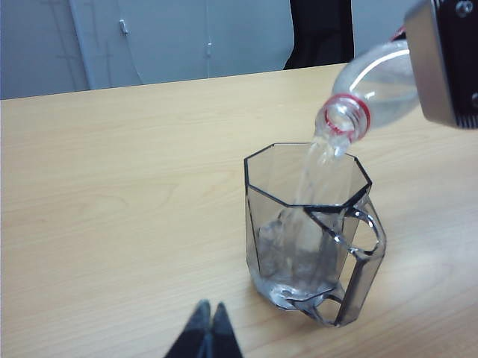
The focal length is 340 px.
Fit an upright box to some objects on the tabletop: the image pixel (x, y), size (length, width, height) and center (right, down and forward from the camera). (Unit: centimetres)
- clear plastic mug: [304, 257]; [8.8, 8.5, 10.2]; [4.4, 4.4, 23.3] cm

